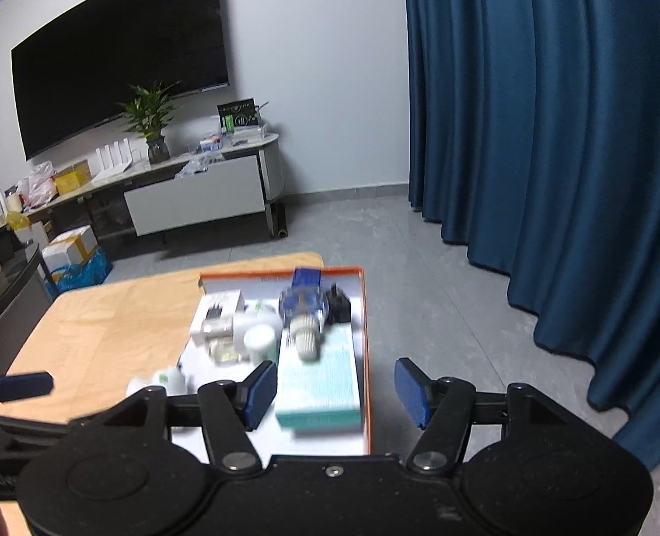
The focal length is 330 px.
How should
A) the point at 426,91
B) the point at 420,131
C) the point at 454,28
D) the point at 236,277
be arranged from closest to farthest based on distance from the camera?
the point at 236,277 → the point at 454,28 → the point at 426,91 → the point at 420,131

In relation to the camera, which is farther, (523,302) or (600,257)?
(523,302)

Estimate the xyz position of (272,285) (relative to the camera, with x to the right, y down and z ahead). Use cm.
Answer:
(-7.7, 2.3, 43.3)

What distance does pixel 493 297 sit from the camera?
1.015 metres

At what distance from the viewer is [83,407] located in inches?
11.62

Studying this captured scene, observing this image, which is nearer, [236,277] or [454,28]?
[236,277]

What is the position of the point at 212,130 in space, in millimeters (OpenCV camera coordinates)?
(-617, -733, 1540)

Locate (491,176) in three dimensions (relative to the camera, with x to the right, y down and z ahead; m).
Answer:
(0.542, -0.316, 0.979)

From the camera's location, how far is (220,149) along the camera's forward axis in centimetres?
129.1

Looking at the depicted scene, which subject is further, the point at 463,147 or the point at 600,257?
the point at 463,147

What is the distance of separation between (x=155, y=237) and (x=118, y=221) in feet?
0.931

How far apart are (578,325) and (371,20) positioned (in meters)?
1.583

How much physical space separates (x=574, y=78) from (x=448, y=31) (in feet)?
2.320

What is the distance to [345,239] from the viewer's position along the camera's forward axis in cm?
144.4

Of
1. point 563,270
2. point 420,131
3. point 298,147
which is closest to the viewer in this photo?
point 563,270

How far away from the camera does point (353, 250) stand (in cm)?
135.8

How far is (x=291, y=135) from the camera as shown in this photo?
1.612m

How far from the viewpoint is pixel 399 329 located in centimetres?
93.8

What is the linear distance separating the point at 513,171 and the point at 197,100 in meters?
1.486

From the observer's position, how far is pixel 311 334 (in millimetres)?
294

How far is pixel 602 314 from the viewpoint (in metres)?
0.622

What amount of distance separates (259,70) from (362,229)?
38.08 inches

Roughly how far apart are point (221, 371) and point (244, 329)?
6.1 cm
